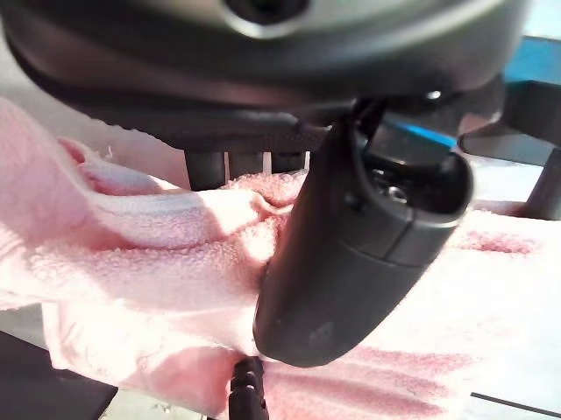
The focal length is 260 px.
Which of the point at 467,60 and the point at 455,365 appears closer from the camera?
the point at 467,60

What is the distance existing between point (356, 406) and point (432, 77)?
15.8 cm

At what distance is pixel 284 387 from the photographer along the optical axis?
0.487 feet

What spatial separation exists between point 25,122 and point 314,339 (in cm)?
15.3

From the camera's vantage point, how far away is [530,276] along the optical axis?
9.3 centimetres

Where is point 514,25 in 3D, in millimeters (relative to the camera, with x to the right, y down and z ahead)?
(36, -30, 40)

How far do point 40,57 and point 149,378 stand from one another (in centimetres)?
19.5

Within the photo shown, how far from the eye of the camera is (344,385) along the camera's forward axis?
139 millimetres

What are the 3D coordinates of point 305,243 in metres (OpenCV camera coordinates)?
(0.006, 0.006, 0.069)

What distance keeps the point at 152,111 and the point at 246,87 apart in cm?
2.2

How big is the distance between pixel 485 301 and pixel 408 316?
2.8 centimetres

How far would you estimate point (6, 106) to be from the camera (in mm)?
116

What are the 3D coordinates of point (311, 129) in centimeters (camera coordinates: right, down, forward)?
(0.8, -2.3, 6.7)

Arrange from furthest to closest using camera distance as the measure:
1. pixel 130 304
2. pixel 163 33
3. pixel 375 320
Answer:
pixel 130 304 > pixel 375 320 > pixel 163 33

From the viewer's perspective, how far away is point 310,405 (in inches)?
5.85

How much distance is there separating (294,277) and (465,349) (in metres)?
0.090

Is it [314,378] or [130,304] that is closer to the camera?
[130,304]

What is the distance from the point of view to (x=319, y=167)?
0.204 ft

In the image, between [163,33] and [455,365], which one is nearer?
[163,33]

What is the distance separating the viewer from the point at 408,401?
0.429 ft

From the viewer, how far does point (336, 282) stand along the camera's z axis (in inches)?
2.66

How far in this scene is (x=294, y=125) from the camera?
6.2 cm

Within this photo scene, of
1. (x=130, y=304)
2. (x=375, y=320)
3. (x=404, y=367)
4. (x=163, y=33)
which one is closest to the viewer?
(x=163, y=33)
